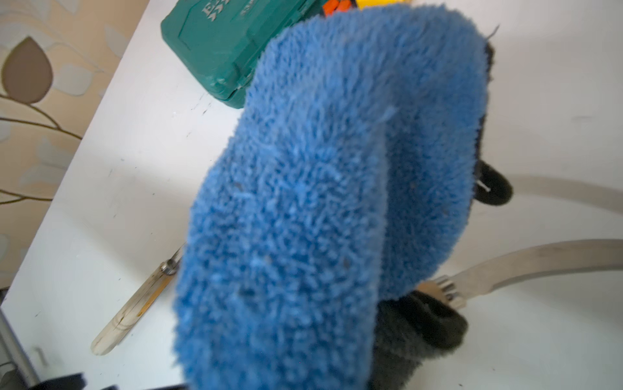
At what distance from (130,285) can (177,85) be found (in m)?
0.299

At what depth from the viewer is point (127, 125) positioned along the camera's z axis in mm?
400

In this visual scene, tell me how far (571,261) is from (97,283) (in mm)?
538

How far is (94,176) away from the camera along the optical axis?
0.397 m

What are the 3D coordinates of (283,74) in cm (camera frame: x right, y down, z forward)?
(-0.9, -3.1, 6.2)

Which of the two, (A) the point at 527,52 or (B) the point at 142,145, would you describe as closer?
(A) the point at 527,52

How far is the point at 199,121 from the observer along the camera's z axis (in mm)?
330

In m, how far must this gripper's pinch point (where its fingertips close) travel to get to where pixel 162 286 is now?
0.263

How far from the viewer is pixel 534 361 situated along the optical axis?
148mm

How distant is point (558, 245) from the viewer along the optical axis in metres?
0.158

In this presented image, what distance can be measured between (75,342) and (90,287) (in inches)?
2.65

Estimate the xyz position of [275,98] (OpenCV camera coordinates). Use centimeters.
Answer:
(-1.1, -2.4, 6.1)

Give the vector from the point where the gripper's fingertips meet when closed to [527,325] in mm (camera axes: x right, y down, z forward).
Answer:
(148, 38, 58)

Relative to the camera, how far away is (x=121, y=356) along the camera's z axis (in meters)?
0.274

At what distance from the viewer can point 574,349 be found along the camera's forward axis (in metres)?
0.143

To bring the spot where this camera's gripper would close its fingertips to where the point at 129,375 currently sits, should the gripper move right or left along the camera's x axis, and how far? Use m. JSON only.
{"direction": "left", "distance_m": 0.226}

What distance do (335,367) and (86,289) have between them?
18.11 inches

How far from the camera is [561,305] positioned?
15.0cm

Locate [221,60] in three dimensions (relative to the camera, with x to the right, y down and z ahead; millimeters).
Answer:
(-113, -143, 258)

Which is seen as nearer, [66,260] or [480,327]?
[480,327]

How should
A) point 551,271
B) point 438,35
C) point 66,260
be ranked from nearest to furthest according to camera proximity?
point 438,35 < point 551,271 < point 66,260

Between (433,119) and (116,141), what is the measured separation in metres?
0.526

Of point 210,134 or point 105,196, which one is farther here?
point 105,196

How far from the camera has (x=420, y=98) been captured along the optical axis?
62 millimetres

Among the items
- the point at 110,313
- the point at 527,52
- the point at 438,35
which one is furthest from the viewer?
the point at 110,313

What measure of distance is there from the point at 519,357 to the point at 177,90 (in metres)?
0.511

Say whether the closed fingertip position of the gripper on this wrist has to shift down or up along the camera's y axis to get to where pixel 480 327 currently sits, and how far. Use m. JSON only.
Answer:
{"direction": "down", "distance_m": 0.044}
